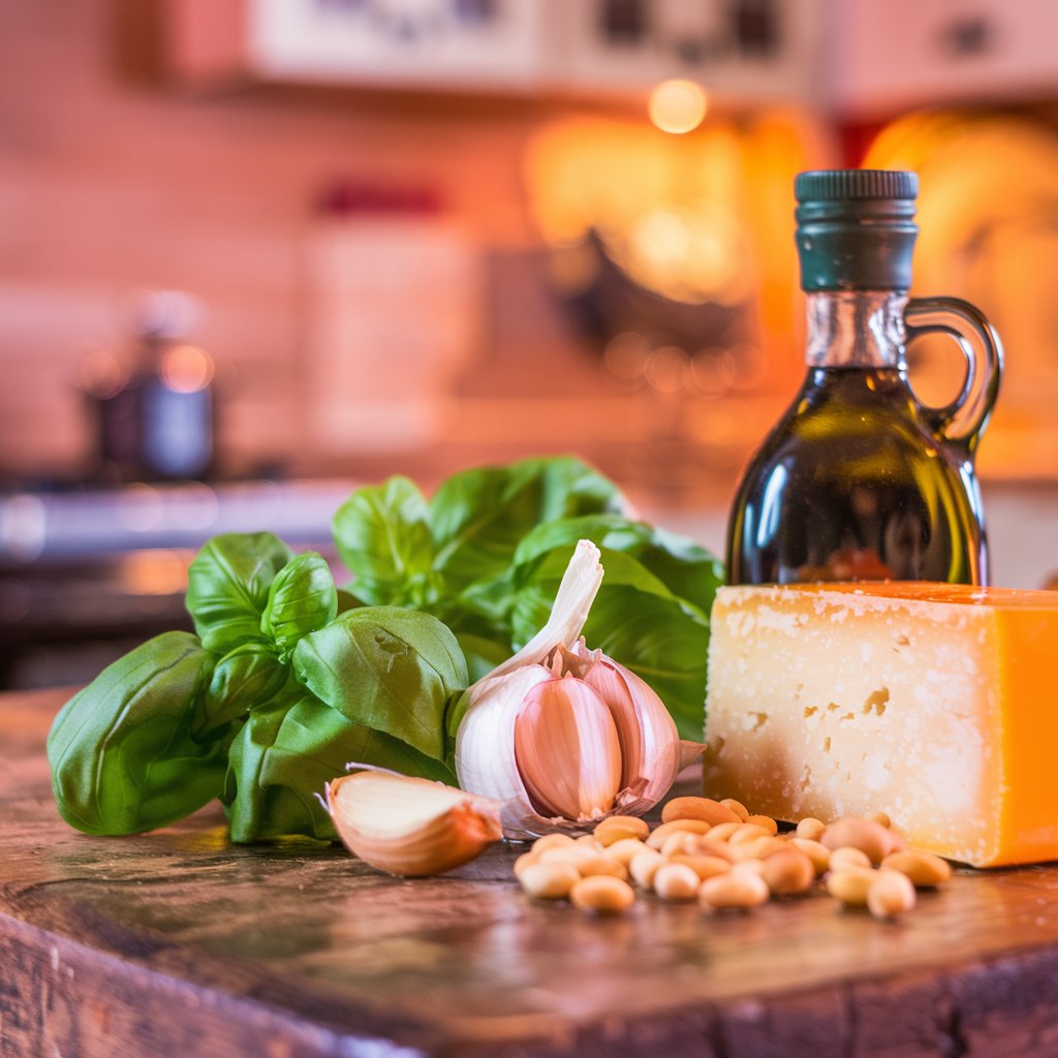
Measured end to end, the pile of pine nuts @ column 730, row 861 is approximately ten centimetres.
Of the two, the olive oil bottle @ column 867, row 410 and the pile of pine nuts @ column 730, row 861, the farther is the olive oil bottle.
